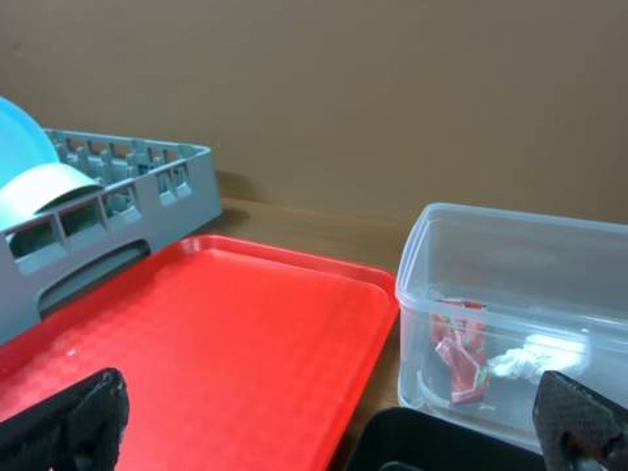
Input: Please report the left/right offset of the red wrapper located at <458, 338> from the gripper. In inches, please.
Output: right: 3 in
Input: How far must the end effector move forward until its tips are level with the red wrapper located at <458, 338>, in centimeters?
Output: 15 cm
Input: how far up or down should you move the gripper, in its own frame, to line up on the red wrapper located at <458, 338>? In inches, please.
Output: down: 4 in
